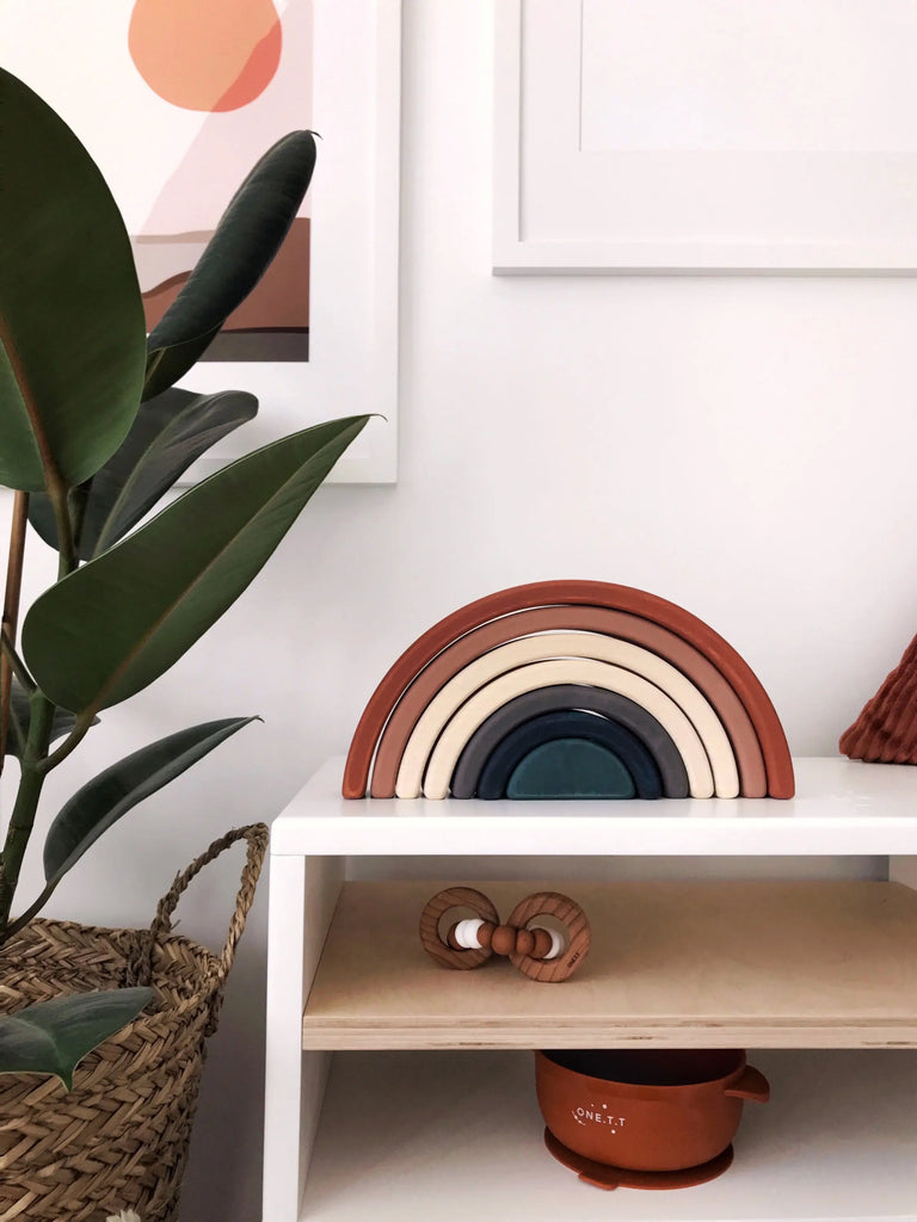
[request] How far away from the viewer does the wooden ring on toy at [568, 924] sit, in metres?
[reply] ~0.87 metres
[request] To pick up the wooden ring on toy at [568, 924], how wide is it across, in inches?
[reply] ~2 inches
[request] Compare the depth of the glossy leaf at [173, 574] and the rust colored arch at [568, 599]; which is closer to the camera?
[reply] The glossy leaf
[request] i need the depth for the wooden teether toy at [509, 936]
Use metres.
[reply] ~0.87 metres
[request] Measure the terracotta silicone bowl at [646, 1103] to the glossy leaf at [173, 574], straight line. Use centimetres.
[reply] ~42 centimetres
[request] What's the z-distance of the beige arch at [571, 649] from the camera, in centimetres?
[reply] ~92 centimetres
